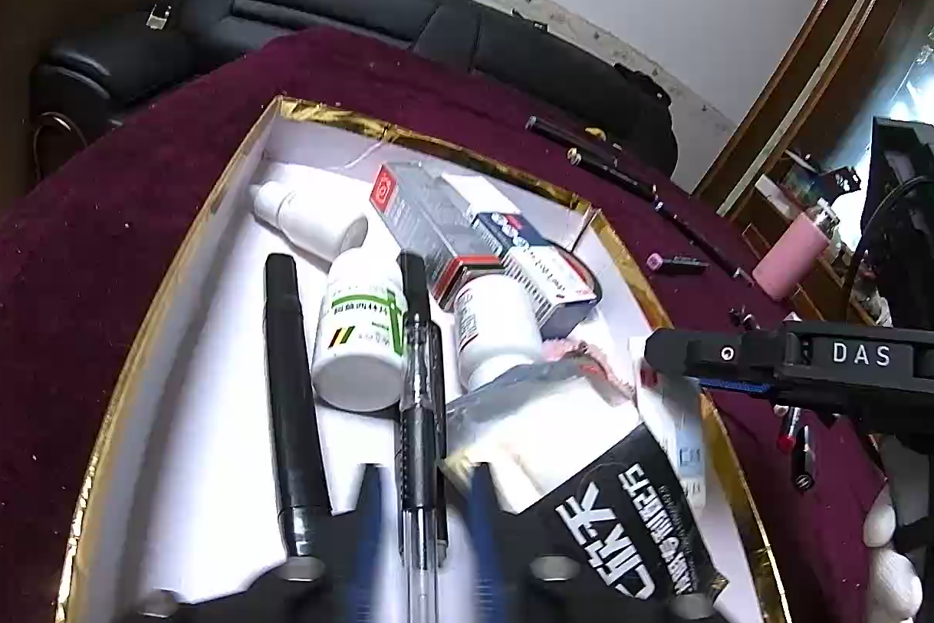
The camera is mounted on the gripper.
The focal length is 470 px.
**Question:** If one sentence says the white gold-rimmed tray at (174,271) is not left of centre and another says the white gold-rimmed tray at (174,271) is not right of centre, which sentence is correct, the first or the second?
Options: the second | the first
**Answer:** the second

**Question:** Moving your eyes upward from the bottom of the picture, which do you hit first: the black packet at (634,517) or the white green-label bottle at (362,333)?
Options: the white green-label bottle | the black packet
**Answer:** the black packet

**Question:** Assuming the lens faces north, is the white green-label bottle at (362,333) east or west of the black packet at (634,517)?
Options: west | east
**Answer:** west

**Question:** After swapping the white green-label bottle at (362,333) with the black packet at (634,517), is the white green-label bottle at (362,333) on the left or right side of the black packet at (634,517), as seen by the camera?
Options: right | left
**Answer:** right

